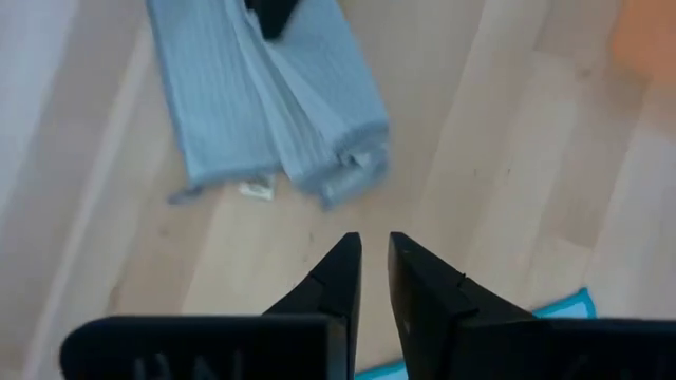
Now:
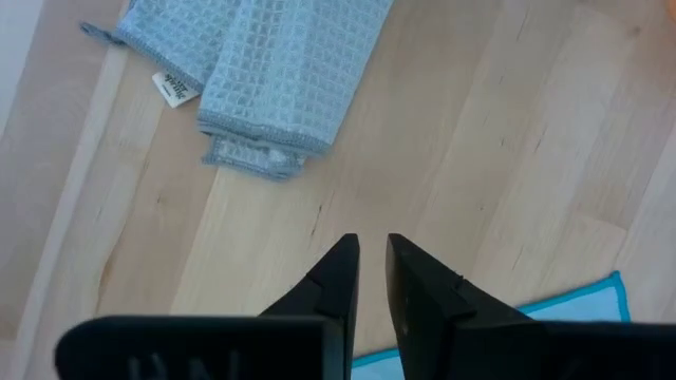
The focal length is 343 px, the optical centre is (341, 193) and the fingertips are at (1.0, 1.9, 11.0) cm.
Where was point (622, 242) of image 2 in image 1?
[588, 260]
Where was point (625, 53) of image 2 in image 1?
[578, 92]
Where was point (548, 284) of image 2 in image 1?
[524, 302]
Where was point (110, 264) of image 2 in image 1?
[116, 294]
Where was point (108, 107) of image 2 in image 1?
[117, 146]
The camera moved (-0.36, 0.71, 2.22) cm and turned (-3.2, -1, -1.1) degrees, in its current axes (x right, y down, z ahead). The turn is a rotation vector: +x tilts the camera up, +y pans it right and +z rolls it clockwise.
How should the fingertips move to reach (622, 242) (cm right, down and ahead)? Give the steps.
In image 1: (588, 260)
Lens distortion: small
Corrected for the turn = (588, 260) rotated by (3.2, 1, 1.1) degrees = (594, 246)
Shift in x = 594 − 622 = -28 px
Pixels from centre = 594 − 341 = 253 px
Depth = (focal length × move right − pixels from centre × move ahead) / shift = (343 × (-0.36) − 253 × 2.22) / (-28) = (-123.48 − 561.66) / (-28) = -685.14 / (-28) = 24.5 cm
Right of the camera ≈ 20.4 cm
Down from the camera ≈ 3.5 cm
Offset = (right, down, depth) − fingertips = (20.4, 3.5, 24.5) − (1.0, 1.9, 11.0) = (19.4, 1.6, 13.5) cm
Would closing now pinch that exact spot? no
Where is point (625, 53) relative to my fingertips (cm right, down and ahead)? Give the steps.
In image 1: (578, 92)
Lens distortion: small
Corrected for the turn = (578, 92) rotated by (3.2, 1, 1.1) degrees = (594, 74)
Shift in x = 594 − 625 = -31 px
Pixels from centre = 594 − 341 = 253 px
Depth = (focal length × move right − pixels from centre × move ahead) / shift = (343 × (-0.36) − 253 × 2.22) / (-31) = (-123.48 − 561.66) / (-31) = -685.14 / (-31) = 22.1 cm
Right of the camera ≈ 18.6 cm
Down from the camera ≈ -9.2 cm
Offset = (right, down, depth) − fingertips = (18.6, -9.2, 22.1) − (1.0, 1.9, 11.0) = (17.6, -11.1, 11.1) cm
Would closing now pinch that exact spot? no
